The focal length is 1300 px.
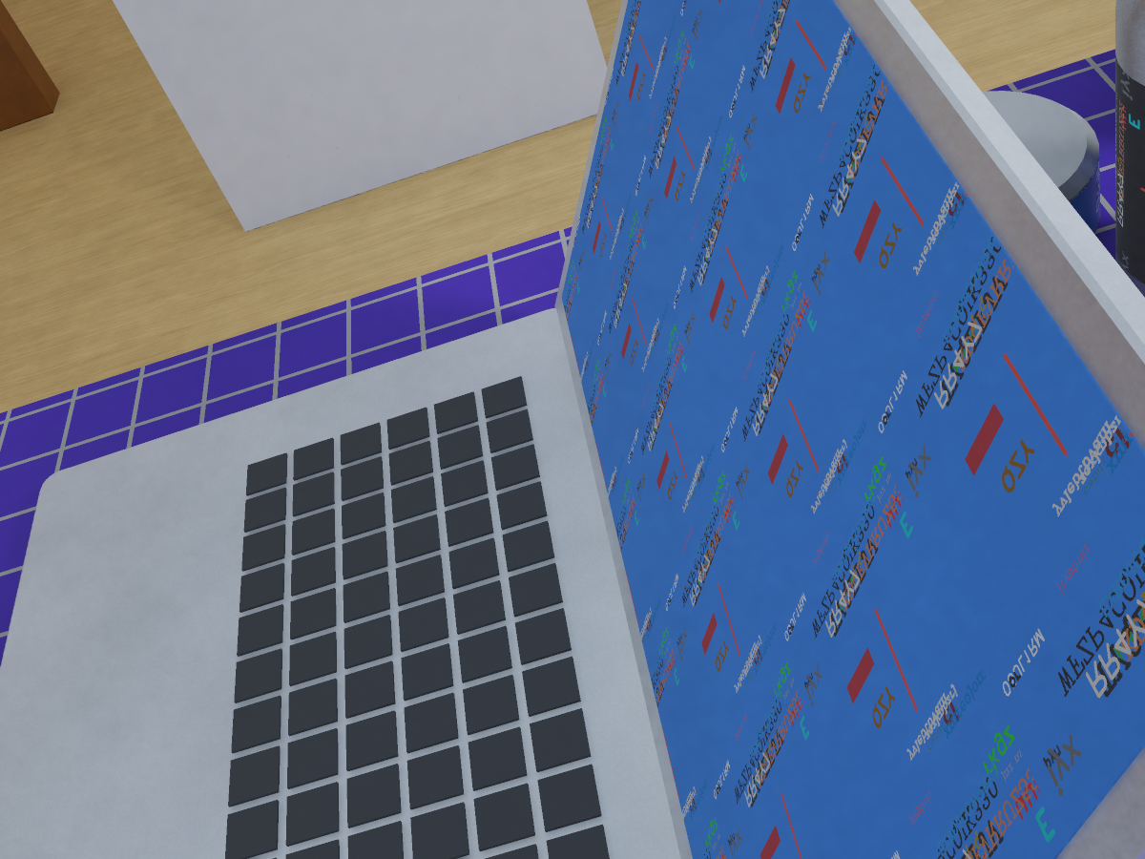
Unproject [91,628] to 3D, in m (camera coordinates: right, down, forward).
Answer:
(-0.171, 0.071, 0.462)

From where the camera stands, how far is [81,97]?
9.385 ft

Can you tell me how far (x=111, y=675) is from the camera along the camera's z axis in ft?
1.45

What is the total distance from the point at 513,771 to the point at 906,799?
168 millimetres

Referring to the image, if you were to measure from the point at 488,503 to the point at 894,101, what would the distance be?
242 millimetres

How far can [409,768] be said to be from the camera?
380 millimetres

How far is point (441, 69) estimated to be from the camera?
2091 millimetres

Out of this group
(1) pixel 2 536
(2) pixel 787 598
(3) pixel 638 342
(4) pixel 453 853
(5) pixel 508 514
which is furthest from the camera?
(1) pixel 2 536

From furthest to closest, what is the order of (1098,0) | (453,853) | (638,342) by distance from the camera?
(1098,0)
(638,342)
(453,853)

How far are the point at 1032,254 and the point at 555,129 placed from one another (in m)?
2.06

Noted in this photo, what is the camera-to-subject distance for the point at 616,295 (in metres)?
0.42

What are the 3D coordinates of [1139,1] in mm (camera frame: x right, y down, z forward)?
(161, -121, 369)

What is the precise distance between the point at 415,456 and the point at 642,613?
0.429ft

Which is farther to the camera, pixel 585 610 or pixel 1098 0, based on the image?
pixel 1098 0

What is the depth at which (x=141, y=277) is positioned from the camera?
224.7 cm

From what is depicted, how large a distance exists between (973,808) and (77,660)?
344 millimetres

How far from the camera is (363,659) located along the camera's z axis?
0.41 m

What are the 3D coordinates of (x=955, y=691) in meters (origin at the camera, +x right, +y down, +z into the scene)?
(0.061, 0.042, 0.209)

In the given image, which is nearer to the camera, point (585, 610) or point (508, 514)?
point (585, 610)

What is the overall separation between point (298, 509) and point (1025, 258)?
1.078ft

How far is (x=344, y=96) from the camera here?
2.10 meters

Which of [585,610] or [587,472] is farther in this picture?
[587,472]

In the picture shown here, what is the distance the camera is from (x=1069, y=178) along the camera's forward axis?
1.455 feet
